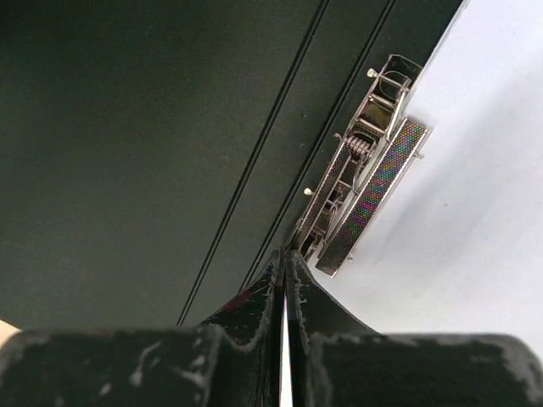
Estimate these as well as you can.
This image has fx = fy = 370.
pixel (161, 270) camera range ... 21.9cm
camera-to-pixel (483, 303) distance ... 19.2cm
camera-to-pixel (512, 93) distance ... 15.8cm
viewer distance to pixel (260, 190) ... 19.4cm
